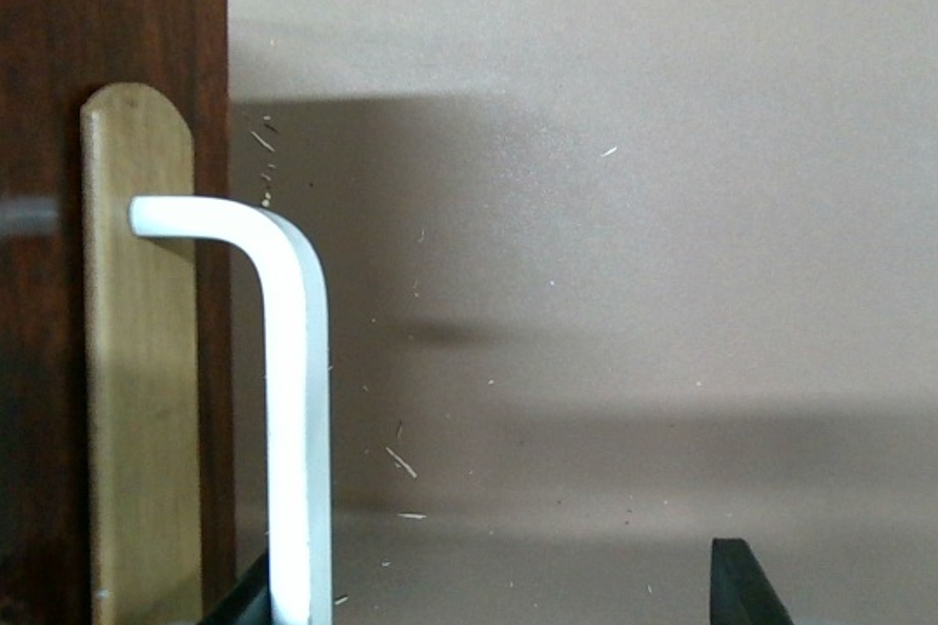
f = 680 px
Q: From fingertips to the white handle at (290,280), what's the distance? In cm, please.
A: 8.8 cm
